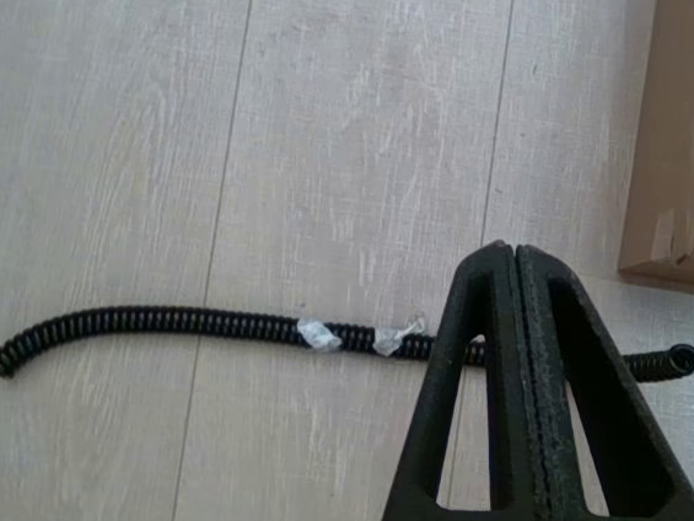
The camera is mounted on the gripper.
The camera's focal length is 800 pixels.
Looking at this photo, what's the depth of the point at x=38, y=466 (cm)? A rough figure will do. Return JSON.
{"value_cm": 63}

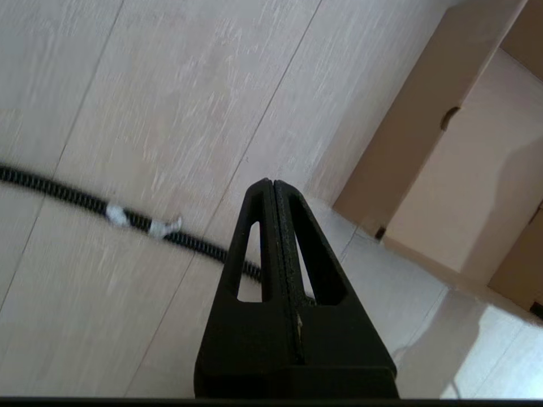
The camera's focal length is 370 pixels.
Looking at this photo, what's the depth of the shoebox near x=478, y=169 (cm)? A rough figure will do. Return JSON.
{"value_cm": 57}

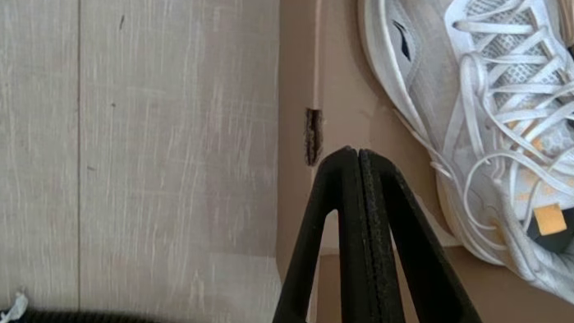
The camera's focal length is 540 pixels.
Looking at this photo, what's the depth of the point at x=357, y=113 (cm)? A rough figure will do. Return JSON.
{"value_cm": 32}

